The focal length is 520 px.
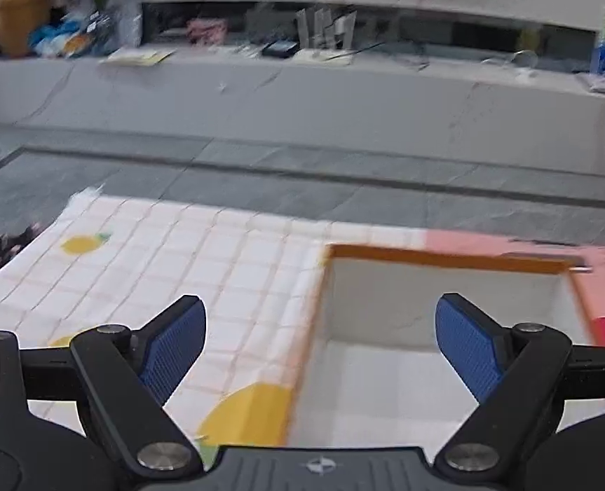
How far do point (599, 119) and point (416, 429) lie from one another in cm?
158.5

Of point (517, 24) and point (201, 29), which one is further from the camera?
point (201, 29)

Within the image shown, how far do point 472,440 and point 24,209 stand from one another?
1.723 m

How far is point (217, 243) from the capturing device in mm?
626

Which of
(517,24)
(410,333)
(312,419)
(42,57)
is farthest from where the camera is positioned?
(42,57)

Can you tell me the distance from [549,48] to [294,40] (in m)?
0.975

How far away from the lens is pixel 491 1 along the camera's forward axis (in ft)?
5.443

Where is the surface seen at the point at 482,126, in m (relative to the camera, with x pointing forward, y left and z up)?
(1.677, -0.614, 0.397)

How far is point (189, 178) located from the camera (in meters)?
1.672

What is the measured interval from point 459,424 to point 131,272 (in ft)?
1.265

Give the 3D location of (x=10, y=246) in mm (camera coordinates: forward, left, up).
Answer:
(1164, 725, -22)

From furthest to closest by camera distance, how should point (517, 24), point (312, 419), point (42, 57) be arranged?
point (42, 57)
point (517, 24)
point (312, 419)

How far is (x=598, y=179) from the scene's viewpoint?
5.415 feet

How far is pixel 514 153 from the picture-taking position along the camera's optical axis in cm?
170.0

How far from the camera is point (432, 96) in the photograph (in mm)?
1658

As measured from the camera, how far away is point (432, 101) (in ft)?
5.478

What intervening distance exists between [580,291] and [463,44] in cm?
164.8

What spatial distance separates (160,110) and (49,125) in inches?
22.64

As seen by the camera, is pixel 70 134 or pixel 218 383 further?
pixel 70 134

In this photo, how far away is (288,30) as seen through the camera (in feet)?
6.102

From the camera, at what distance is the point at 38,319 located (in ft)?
1.661

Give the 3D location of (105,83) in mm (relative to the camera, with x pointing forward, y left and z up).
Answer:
(1875, 776, 614)

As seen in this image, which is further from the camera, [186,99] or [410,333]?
[186,99]
